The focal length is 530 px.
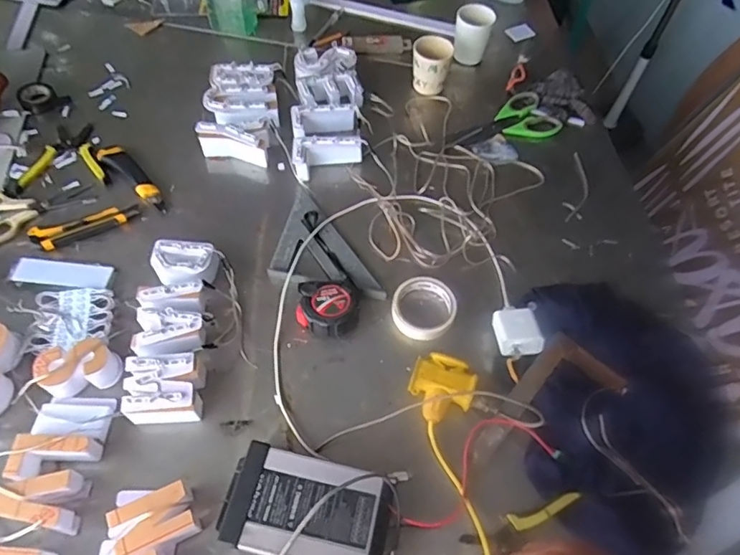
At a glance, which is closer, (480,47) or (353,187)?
(353,187)

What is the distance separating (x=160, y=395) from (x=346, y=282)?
29.9 centimetres

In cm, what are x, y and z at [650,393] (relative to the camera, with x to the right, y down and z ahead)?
(36.8, 15.2, 69.8)

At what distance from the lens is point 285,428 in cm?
67.9

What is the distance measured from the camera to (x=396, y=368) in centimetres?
75.0

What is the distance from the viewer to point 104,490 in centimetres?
63.2

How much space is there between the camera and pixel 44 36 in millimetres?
1087

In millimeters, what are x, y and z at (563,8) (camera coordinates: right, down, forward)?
(916, -1272, 2518)

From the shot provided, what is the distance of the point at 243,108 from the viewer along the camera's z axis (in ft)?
3.047

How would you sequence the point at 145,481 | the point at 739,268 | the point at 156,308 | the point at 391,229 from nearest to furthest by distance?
1. the point at 145,481
2. the point at 156,308
3. the point at 391,229
4. the point at 739,268

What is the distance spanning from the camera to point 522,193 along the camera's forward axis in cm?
90.9

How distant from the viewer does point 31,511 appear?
578 millimetres

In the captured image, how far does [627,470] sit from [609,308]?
226mm

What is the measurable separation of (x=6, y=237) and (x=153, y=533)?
20.42 inches

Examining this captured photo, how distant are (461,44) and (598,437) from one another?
80.1 cm

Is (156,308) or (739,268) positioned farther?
(739,268)

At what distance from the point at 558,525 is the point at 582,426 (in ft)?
0.395

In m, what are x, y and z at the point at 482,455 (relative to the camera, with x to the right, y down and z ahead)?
(0.139, 0.220, 0.658)

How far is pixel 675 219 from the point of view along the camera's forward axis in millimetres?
1571

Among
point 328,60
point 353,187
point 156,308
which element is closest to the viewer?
point 156,308

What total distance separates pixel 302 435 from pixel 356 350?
143 millimetres

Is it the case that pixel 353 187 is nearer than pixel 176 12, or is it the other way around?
pixel 353 187

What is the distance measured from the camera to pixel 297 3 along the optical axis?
3.741 feet
